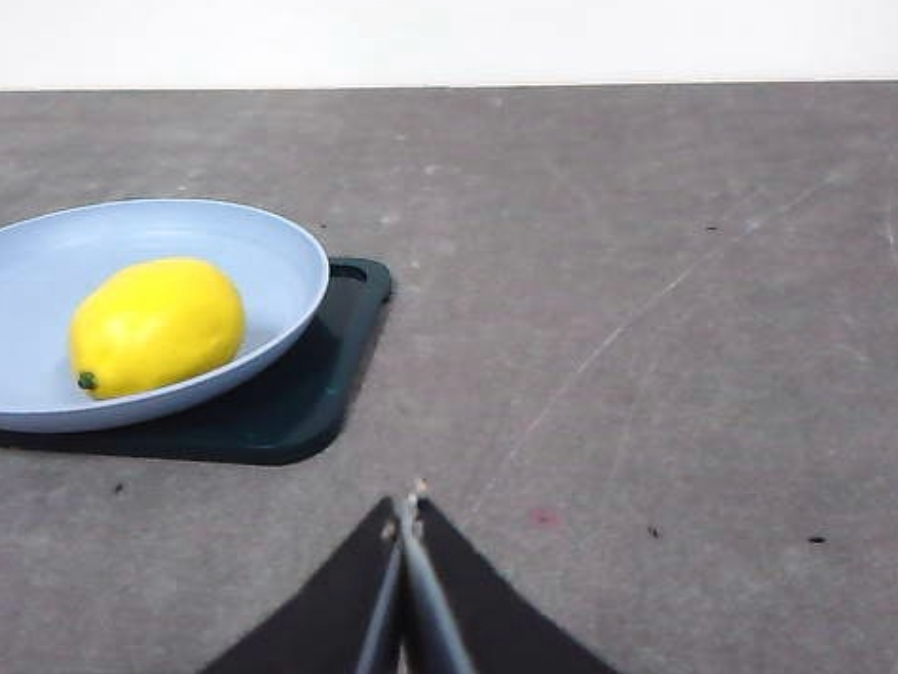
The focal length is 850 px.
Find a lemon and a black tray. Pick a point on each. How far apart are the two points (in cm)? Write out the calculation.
Lemon: pixel (164, 319), depth ≈ 32.6 cm
Black tray: pixel (281, 414), depth ≈ 34.7 cm
Difference in the image plane ≈ 5.6 cm
Depth difference = 34.7 - 32.6 = 2.1 cm
Total distance = √(difference in the image plane² + depth difference²) = √(5.6² + 2.1²) = 6.0 cm
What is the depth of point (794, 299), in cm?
40.9
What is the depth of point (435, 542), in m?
0.112
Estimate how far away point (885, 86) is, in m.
0.672
